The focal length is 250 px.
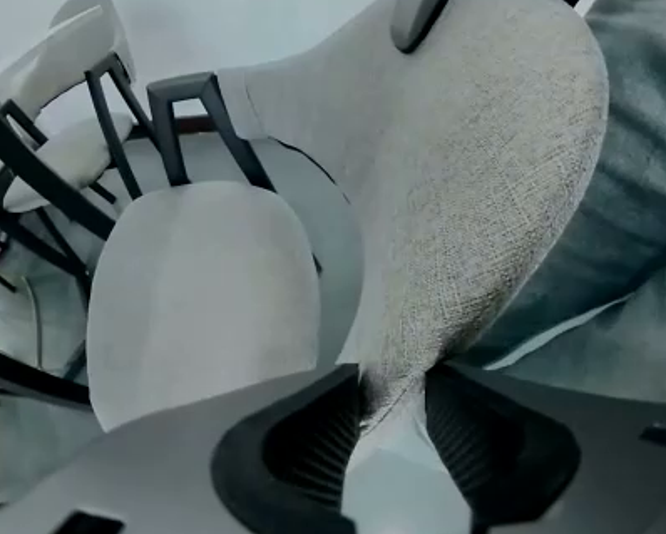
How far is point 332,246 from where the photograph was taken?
0.855 m

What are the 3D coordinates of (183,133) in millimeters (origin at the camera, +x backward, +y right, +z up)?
(-1112, -779, 639)

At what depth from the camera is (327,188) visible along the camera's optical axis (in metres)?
0.961

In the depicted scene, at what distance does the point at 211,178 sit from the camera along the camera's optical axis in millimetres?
980

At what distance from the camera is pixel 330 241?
863 millimetres

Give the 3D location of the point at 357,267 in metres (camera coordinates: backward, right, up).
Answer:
(-0.825, 0.078, -0.001)

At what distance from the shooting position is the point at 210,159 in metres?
1.022

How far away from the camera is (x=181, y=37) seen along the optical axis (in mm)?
718

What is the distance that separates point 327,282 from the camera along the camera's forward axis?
80.5 centimetres

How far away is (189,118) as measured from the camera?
1.054 metres

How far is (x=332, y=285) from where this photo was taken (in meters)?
0.800

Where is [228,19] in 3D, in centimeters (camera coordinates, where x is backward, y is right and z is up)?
(-68.4, -44.9, 90.4)
